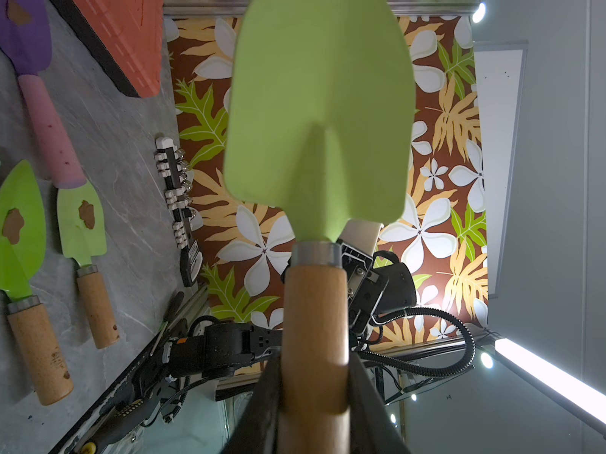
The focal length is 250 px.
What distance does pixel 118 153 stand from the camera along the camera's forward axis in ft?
1.33

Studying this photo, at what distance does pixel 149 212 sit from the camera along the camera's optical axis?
484 mm

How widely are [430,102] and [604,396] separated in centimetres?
82.5

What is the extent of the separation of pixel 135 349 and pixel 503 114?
4.373 feet

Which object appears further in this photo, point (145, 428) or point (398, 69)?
point (145, 428)

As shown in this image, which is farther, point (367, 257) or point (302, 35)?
point (367, 257)

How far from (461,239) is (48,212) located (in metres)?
0.99

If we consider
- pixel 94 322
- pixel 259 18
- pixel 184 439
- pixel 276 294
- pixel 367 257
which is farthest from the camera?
pixel 276 294

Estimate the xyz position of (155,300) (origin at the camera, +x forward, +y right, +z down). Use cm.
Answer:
(47.3, -26.6, 12.5)

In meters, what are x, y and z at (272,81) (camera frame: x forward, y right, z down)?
(0.087, -0.010, -0.047)

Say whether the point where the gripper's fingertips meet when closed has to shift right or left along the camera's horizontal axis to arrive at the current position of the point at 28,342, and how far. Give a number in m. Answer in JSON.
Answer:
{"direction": "left", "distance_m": 0.231}

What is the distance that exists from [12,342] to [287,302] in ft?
0.95

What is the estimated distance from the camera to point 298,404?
0.07m

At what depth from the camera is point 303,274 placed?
0.267 ft

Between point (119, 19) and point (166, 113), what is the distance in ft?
0.94

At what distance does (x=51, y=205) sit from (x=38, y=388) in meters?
0.16

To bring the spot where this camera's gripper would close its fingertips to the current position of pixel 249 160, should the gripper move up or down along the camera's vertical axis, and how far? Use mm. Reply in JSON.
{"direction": "up", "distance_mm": 71}

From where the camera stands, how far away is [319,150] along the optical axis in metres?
0.09

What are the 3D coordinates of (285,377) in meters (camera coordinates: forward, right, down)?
(0.077, -0.005, 0.043)

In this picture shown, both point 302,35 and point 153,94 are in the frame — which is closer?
point 302,35

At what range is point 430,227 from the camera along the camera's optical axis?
83.0 centimetres

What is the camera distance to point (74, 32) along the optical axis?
0.33 metres

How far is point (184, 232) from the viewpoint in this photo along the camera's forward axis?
1.997 ft

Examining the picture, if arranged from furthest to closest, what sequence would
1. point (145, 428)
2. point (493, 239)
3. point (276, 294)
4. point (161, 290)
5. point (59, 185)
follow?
point (493, 239) > point (276, 294) > point (161, 290) > point (145, 428) > point (59, 185)

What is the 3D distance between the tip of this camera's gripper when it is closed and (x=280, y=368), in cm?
1.7

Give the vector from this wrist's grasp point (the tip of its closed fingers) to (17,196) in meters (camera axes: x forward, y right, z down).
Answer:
(0.135, -0.252, -0.075)

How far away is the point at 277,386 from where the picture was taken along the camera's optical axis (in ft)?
0.25
